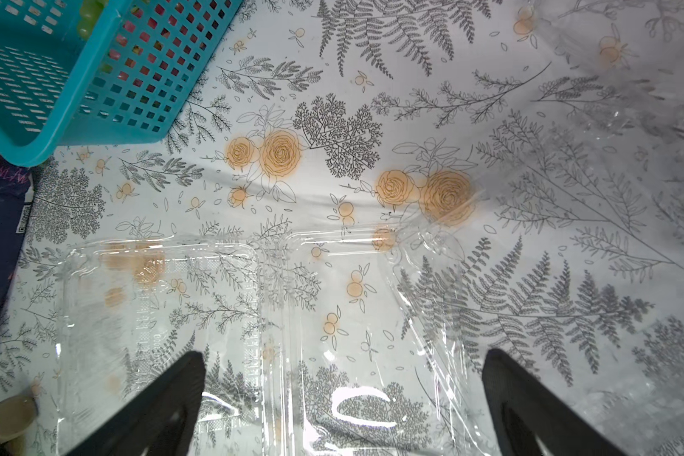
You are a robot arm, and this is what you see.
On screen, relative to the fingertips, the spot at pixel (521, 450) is lower.
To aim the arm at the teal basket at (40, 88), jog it 28.1 centimetres left and 5.8 centimetres up.
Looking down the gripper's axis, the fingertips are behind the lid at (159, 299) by 14.9 centimetres.
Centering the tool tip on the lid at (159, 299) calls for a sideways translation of 18.0 centimetres left.
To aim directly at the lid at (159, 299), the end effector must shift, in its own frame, down.
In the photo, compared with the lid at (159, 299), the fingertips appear lower.
